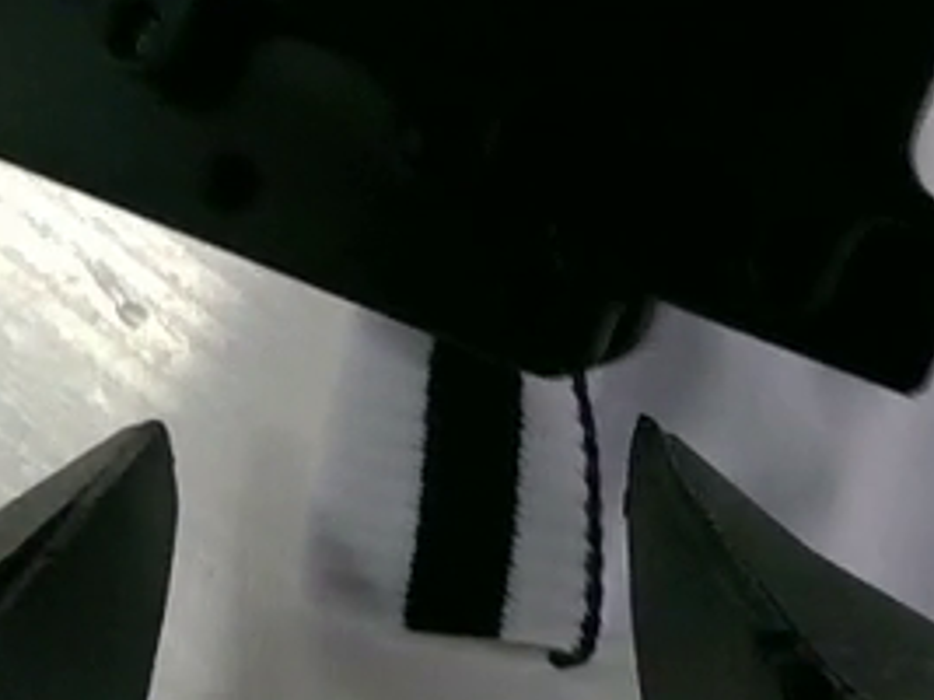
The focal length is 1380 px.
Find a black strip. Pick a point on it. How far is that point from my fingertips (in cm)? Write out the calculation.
Where the fingertips would meet: pixel (395, 465), depth ≈ 14.9 cm
Black strip: pixel (473, 397), depth ≈ 18.2 cm
Ahead = object depth - fingertip depth = 18.2 - 14.9 = 3.3 cm
Right of the fingertips ≈ 0.9 cm
Down from the fingertips ≈ -0.5 cm
Straight-line distance = √(ahead² + right² + down²) = √(3.3² + 0.9² + (-0.5)²) = 3.5 cm
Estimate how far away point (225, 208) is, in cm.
8.6
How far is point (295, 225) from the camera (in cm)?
8.5
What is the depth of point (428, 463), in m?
0.183
